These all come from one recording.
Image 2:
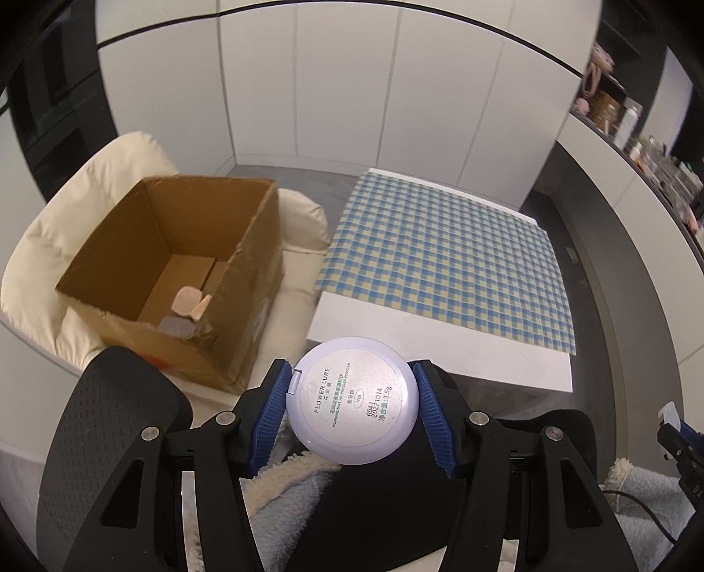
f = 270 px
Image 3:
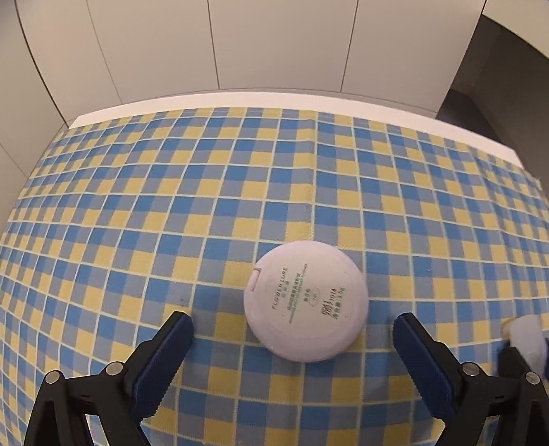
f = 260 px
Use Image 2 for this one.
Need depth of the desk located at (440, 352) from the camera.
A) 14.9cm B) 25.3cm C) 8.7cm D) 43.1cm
D

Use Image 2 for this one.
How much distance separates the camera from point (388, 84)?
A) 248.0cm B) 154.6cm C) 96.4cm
C

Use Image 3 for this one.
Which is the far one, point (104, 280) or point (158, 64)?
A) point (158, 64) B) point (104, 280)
A

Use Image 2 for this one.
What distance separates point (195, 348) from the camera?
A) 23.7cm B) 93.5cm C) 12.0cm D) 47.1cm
A

